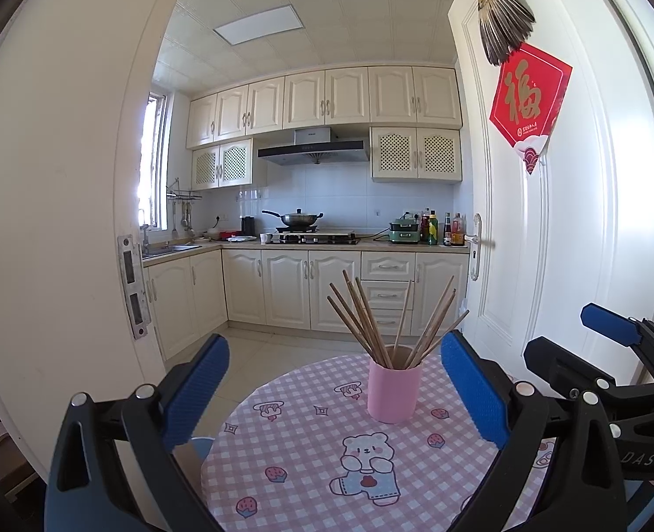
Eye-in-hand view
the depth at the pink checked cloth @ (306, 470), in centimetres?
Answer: about 27.7 centimetres
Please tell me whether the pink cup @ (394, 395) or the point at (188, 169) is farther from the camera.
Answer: the point at (188, 169)
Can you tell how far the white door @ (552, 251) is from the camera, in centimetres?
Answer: about 47.1 centimetres
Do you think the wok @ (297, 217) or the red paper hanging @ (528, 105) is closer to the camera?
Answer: the red paper hanging
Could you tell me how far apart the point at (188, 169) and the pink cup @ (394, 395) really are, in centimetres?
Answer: about 281.1 centimetres
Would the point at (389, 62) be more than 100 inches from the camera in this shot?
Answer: no
